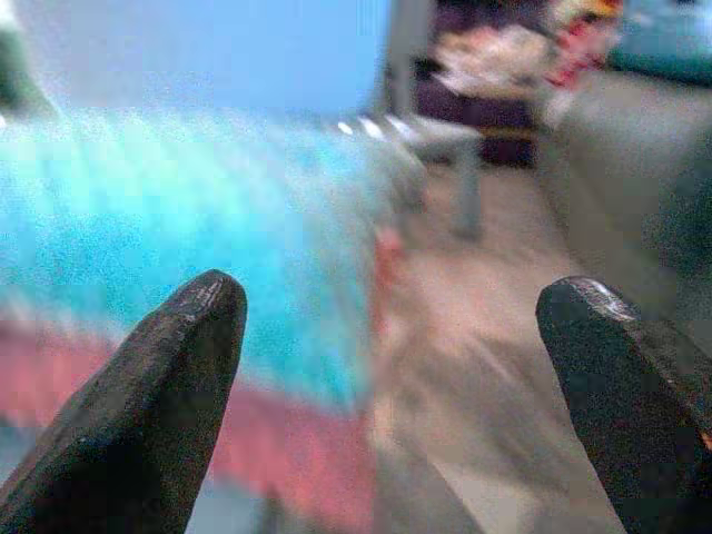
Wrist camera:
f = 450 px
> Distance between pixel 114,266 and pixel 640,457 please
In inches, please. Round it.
About 8 in.
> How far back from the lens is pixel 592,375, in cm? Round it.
8 cm, roughly.
